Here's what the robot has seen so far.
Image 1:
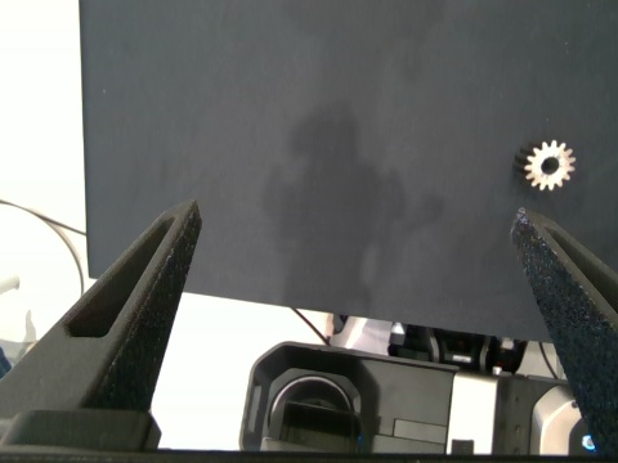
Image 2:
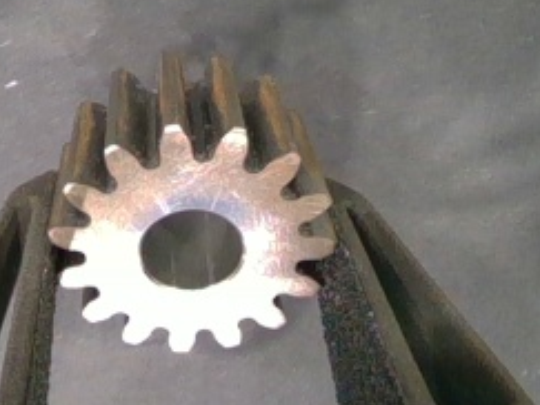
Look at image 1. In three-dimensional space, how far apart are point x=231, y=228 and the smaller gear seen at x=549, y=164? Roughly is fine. About 29 centimetres
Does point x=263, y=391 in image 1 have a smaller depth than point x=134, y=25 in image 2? Nope
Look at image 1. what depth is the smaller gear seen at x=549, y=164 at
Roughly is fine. About 35 centimetres
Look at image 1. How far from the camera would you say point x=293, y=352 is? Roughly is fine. About 48 centimetres
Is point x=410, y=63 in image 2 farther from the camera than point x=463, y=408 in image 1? Nope
